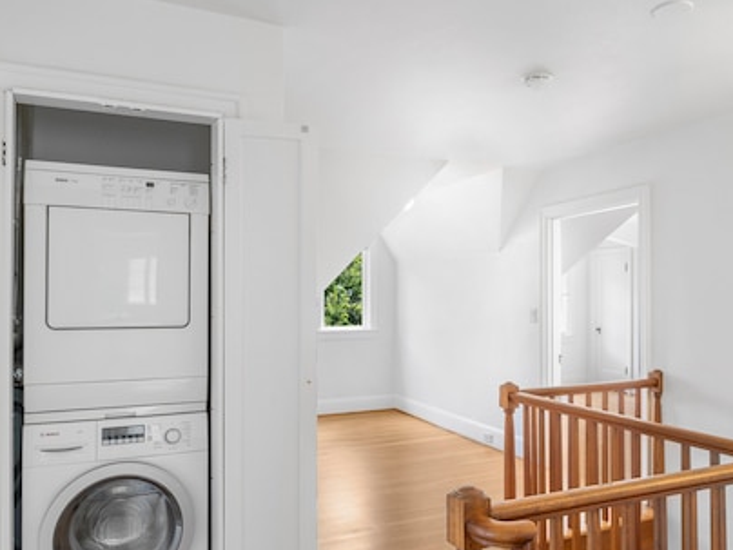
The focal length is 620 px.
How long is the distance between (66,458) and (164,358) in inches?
18.5

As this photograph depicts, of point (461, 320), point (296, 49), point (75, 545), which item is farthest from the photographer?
point (461, 320)

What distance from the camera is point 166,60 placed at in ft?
7.49

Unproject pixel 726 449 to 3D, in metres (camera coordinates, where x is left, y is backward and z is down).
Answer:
(-1.25, -2.04, 0.60)

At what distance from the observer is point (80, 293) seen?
2.27 metres

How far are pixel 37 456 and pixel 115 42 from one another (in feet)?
4.78

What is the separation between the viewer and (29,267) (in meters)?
2.22

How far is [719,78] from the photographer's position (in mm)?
2940

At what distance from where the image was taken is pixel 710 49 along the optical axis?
102 inches

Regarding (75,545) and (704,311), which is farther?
(704,311)

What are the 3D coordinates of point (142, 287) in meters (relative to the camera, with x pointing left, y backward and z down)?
(0.83, -2.34, 0.05)

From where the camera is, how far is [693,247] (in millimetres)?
3648

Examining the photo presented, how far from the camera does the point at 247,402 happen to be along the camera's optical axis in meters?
2.27

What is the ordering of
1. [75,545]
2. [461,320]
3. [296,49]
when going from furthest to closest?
[461,320], [296,49], [75,545]

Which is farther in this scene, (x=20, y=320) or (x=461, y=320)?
(x=461, y=320)

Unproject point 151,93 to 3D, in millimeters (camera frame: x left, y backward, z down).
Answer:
(749, -2243, -632)

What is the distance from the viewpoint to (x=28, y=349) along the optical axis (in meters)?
2.21

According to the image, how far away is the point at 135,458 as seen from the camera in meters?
2.28

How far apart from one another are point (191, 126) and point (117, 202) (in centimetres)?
79

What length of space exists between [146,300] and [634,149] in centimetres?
330

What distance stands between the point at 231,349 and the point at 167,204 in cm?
61

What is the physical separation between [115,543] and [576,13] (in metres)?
2.57

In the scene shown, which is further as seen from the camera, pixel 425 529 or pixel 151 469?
pixel 425 529
